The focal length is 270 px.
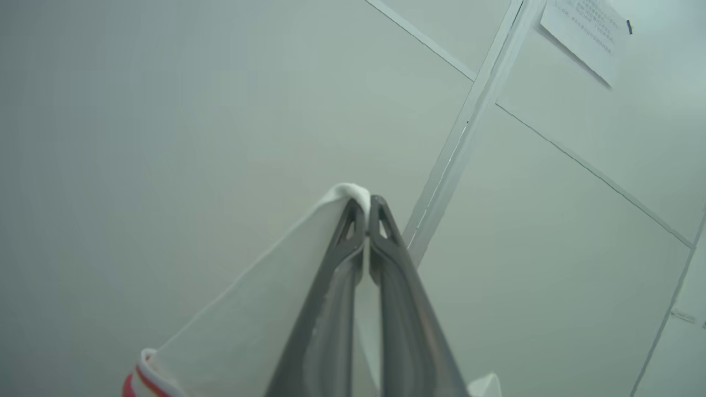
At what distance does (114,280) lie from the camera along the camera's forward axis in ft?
1.526

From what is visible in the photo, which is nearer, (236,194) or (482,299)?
(236,194)

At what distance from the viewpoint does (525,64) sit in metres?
0.641

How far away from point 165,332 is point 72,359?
16.7 cm

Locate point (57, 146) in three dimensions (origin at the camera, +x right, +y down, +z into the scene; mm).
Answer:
(-489, -70, 421)

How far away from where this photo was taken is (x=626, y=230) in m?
0.804

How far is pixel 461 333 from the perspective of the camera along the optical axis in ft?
2.261

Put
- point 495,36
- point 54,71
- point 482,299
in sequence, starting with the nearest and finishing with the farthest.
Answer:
point 54,71, point 495,36, point 482,299

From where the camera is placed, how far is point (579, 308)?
787mm

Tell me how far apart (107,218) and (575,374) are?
4.303 ft

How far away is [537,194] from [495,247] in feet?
0.602

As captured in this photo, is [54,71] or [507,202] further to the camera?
[507,202]

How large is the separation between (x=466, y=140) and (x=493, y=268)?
1.119ft

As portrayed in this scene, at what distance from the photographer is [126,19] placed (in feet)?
1.416

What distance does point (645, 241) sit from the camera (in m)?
0.838

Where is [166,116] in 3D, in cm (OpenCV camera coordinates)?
(-32.7, -12.7, 46.6)

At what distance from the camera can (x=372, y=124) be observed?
57.6 centimetres
